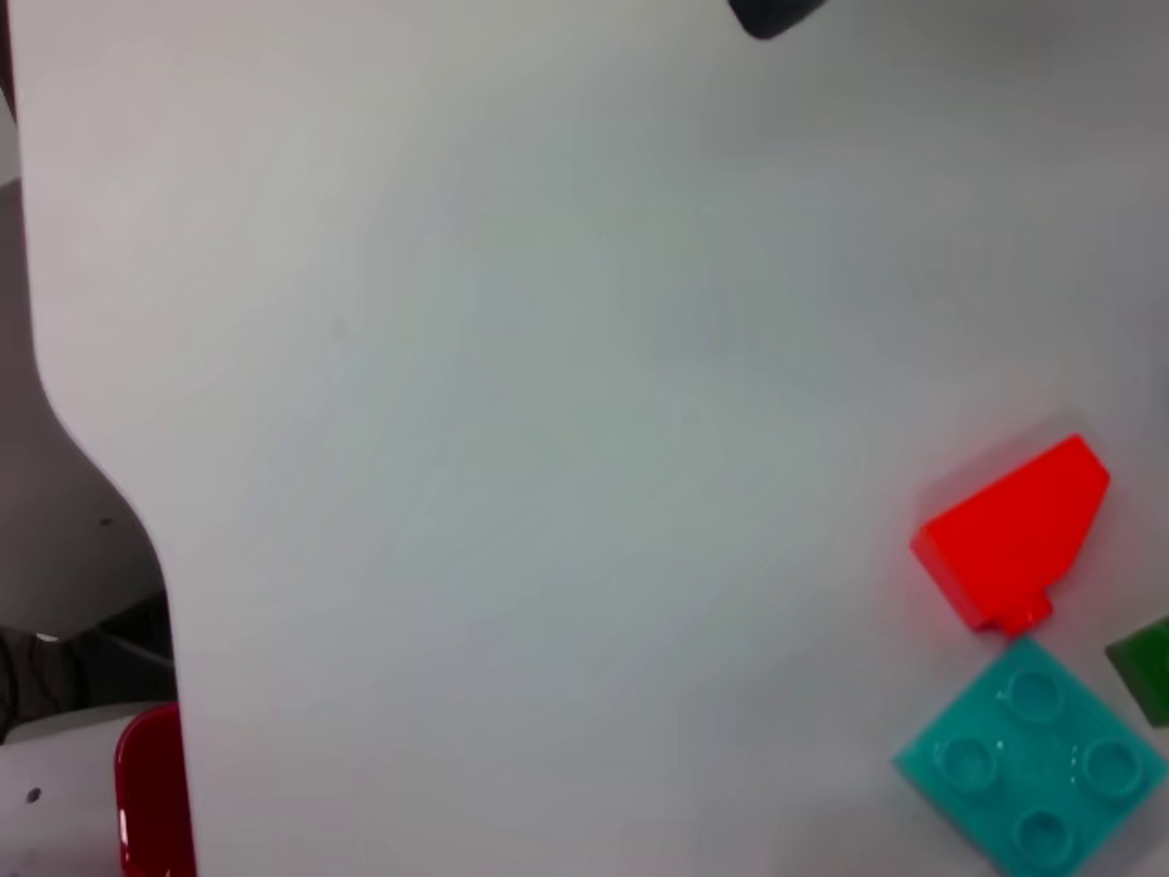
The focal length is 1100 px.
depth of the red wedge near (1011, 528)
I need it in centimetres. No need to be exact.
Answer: 18 centimetres.
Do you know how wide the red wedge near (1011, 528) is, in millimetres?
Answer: 18 millimetres.
